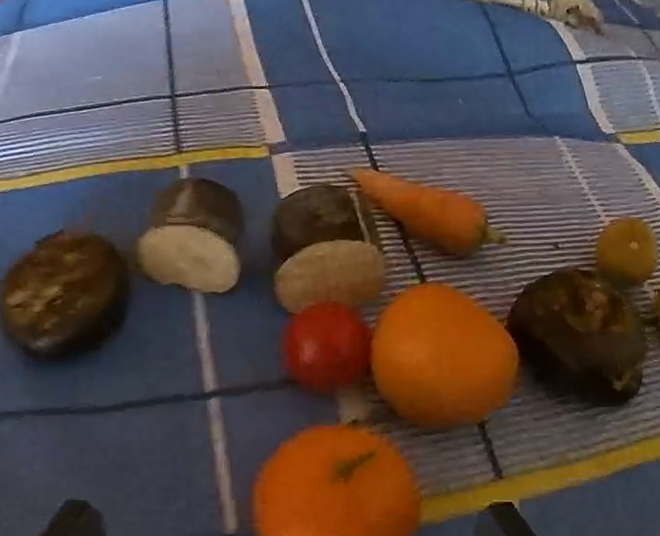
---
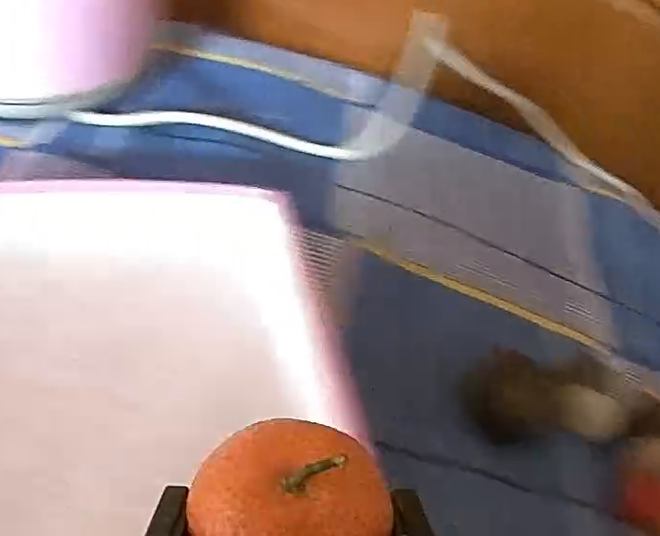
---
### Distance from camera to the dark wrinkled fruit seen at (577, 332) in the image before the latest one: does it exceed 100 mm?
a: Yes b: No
a

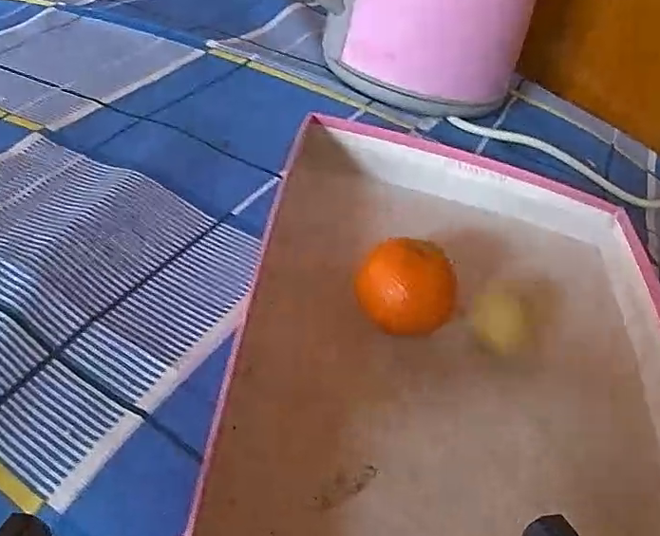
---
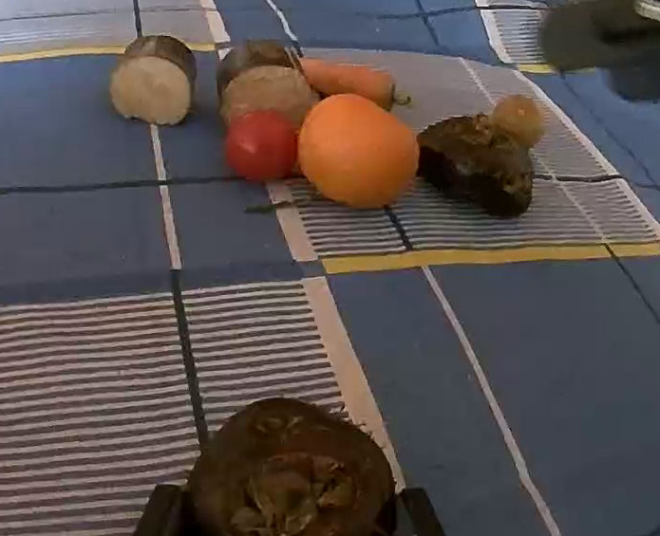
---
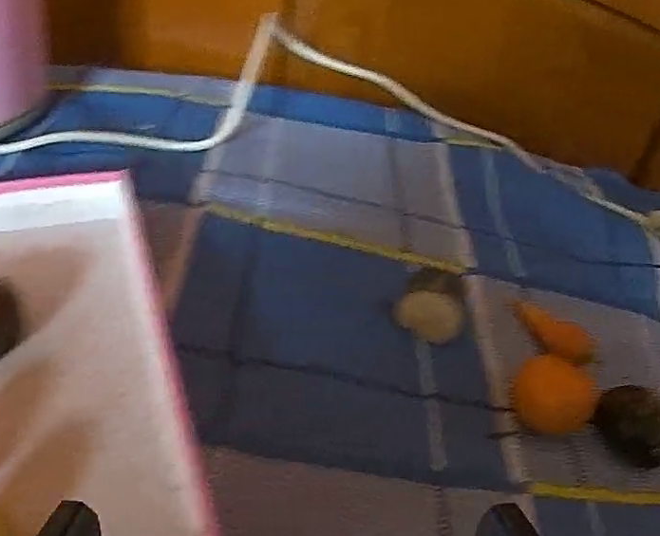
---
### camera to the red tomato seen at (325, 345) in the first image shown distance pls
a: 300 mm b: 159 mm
b

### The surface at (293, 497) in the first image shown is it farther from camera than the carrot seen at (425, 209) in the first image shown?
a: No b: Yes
a

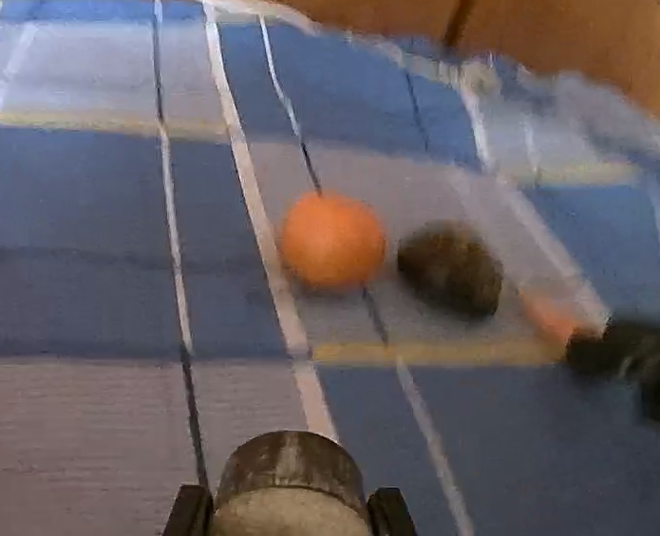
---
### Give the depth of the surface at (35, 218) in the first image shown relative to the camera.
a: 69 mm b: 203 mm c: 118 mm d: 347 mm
b

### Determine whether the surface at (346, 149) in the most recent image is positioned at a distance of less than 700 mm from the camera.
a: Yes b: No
a

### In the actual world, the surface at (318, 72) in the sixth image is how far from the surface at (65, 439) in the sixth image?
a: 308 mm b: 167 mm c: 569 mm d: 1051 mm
a

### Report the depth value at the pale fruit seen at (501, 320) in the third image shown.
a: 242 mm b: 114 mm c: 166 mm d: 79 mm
a

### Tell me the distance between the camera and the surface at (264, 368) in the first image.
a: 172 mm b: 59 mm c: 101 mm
a

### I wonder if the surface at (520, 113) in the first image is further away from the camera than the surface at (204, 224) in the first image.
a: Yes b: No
a

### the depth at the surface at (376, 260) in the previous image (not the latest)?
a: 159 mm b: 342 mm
b

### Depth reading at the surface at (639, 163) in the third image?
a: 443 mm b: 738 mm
a

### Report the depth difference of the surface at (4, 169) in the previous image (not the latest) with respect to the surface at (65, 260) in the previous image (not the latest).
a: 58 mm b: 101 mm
a

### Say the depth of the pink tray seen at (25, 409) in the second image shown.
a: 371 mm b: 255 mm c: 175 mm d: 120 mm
c

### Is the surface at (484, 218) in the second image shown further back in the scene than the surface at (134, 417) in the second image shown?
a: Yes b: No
a

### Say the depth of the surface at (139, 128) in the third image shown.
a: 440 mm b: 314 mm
b

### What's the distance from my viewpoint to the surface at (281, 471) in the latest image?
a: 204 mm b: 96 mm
b

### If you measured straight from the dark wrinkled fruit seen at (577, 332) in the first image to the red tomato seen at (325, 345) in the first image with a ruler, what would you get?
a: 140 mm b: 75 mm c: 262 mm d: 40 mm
b

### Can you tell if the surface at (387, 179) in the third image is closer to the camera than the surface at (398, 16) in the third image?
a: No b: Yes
b

